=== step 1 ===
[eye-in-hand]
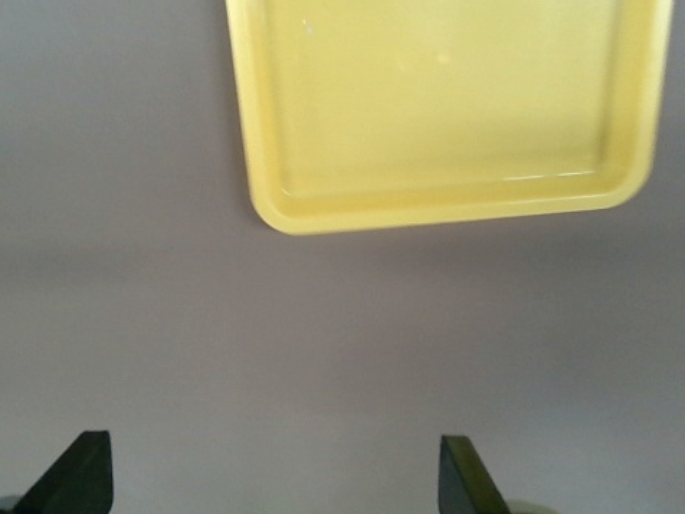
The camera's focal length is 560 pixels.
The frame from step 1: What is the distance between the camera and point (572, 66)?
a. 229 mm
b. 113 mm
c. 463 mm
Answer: c
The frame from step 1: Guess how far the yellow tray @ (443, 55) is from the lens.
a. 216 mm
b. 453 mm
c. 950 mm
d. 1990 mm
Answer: b
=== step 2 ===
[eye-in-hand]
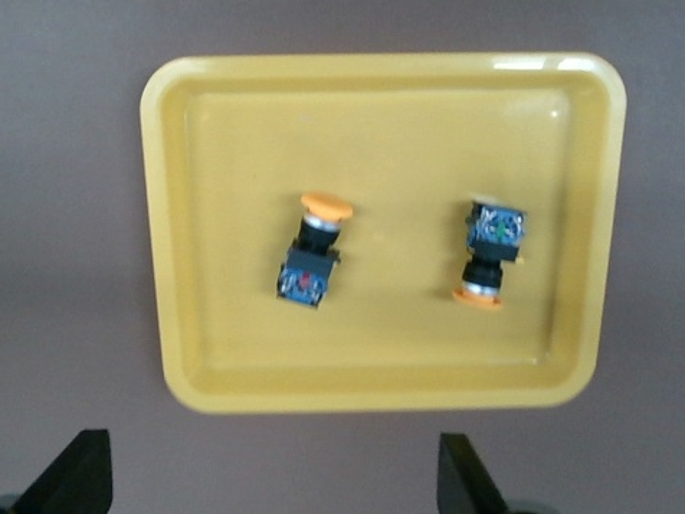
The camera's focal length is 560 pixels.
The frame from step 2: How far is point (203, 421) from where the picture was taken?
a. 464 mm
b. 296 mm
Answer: a
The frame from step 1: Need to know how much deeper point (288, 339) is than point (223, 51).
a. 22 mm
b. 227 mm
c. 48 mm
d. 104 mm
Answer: d
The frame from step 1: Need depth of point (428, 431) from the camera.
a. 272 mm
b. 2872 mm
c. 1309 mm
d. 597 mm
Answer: d
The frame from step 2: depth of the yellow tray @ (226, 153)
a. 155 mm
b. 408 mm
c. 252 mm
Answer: b
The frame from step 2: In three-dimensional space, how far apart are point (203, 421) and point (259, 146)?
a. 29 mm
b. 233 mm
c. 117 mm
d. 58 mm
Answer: b
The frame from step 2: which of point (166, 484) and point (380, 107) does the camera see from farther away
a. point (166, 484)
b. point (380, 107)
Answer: a
